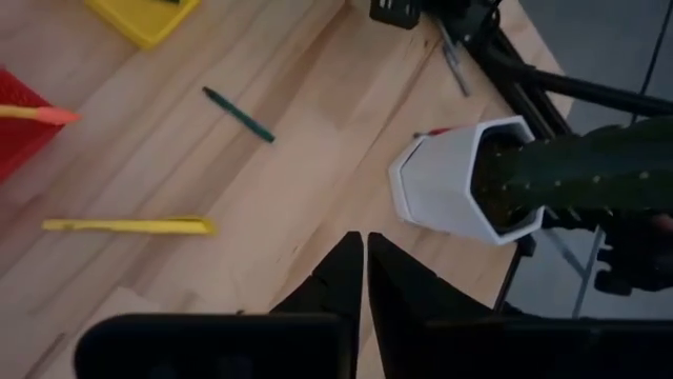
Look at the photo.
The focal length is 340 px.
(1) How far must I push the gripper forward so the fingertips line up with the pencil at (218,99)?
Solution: 10.5 inches.
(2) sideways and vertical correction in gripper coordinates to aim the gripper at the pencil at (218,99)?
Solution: Left by 5.4 inches and up by 1.0 inches.
